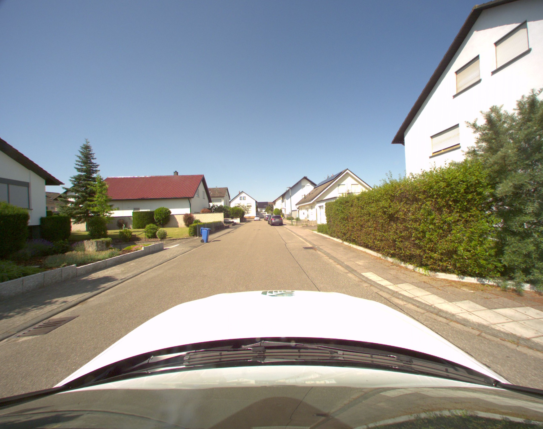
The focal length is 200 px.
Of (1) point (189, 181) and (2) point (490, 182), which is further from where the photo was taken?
(1) point (189, 181)

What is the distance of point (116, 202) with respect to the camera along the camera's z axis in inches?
1090

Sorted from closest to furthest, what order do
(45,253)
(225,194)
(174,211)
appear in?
(45,253) < (174,211) < (225,194)

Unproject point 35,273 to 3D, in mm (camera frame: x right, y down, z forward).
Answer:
(-5984, 1476, 5071)

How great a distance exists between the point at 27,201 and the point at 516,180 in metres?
21.2

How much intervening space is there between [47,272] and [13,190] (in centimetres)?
1205

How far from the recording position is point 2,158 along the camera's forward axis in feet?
36.5

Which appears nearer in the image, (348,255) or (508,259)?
(508,259)

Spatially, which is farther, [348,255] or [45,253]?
[45,253]

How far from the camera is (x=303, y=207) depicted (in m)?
37.3

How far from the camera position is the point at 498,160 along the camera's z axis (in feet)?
11.0

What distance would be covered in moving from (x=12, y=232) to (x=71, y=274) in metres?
3.78

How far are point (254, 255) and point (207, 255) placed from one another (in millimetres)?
2078

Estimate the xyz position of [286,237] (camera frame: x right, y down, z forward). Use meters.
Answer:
(0.71, 1.58, 13.55)

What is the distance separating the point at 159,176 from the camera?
32687mm

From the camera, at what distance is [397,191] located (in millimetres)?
4873

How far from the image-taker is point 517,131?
328cm

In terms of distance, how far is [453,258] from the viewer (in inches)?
165

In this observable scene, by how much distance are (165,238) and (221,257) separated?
10.3 m

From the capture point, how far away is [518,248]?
349 cm

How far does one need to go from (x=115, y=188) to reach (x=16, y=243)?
26806 millimetres

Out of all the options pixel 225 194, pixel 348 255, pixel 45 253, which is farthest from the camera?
pixel 225 194

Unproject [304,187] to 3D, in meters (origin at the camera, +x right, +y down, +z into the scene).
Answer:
(8.18, -7.10, 56.69)
